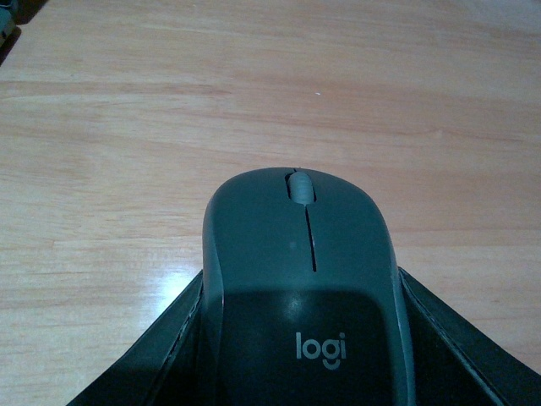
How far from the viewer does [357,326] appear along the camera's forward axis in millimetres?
77

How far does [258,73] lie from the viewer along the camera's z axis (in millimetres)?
201

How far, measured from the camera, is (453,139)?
192mm

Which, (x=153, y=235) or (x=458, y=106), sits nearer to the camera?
(x=153, y=235)

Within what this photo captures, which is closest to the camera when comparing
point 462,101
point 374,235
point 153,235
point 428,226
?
point 374,235

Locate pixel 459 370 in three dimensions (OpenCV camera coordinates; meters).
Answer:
(0.038, 0.033, 0.068)

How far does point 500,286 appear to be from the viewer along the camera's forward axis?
0.461 ft

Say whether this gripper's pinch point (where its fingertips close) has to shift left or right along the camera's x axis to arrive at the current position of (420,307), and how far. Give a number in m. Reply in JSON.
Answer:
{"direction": "right", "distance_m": 0.028}

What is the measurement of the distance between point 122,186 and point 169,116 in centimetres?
4.8

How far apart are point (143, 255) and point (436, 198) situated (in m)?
0.136

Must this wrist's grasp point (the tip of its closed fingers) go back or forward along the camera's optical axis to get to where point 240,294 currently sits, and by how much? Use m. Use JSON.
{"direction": "back", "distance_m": 0.021}

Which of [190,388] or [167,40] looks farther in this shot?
[167,40]

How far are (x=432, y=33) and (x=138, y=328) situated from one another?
0.960 ft

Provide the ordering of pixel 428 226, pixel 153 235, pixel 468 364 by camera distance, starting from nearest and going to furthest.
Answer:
pixel 468 364, pixel 153 235, pixel 428 226

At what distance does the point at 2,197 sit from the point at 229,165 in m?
0.091

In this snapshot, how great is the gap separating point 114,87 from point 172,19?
0.258 ft

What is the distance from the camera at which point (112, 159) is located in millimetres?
148

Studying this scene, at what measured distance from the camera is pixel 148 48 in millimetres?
198

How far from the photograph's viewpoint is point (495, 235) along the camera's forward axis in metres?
0.156

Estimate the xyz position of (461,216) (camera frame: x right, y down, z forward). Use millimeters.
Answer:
(91, 5, 159)

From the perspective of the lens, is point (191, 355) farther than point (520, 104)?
No

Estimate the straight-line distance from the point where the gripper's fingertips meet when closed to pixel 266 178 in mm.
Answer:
35

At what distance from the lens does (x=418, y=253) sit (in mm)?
144

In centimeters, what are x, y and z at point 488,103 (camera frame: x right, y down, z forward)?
(14.4, -6.8, 22.0)

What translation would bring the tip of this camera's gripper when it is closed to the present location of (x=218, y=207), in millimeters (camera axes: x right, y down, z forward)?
(-24, -22, 1)

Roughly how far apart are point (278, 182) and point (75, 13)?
0.643 ft

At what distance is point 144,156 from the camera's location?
15.1 centimetres
